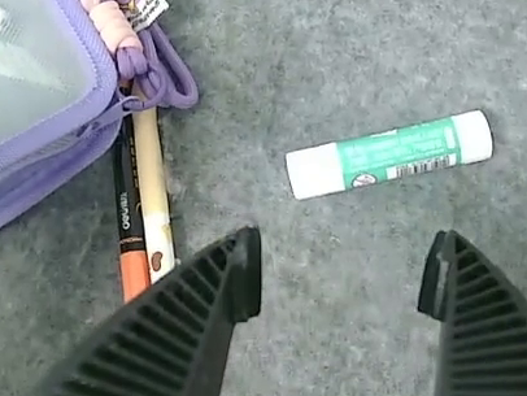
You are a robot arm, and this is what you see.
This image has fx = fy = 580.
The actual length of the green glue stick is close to 3.3 inches.
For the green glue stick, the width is 0.8 inches.
